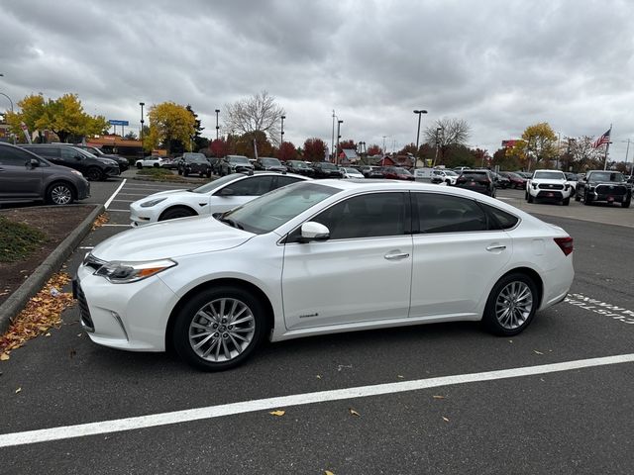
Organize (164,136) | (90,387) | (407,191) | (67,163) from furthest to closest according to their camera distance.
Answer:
(164,136) → (67,163) → (407,191) → (90,387)

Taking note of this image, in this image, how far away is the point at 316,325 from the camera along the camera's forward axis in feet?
13.1

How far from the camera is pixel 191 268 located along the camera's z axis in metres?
3.54

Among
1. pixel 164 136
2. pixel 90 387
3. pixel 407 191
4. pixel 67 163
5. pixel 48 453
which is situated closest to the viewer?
pixel 48 453

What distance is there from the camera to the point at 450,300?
4.45m

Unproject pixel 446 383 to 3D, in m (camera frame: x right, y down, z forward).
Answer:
(1.01, 1.14, 3.72)

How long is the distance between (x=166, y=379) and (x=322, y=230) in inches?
64.8

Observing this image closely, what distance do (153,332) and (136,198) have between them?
47.2 feet

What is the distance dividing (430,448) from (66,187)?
40.4 feet

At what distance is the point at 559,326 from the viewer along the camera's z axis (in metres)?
5.18

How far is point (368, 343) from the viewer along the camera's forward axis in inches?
174

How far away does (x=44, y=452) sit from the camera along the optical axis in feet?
8.81

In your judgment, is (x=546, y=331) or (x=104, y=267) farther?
(x=546, y=331)

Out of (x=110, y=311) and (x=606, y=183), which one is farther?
(x=606, y=183)

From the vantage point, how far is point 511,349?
4469 mm

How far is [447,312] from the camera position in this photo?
4492 mm

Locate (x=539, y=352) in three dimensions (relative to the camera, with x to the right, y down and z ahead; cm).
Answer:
(207, 107, 442)

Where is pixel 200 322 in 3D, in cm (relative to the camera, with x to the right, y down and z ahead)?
(-89, 65, 366)

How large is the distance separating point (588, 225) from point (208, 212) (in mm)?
13030

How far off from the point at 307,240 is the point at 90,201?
1310cm

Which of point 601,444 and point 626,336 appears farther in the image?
point 626,336

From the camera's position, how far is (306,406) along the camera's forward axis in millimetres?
3312

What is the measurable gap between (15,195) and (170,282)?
10523 millimetres
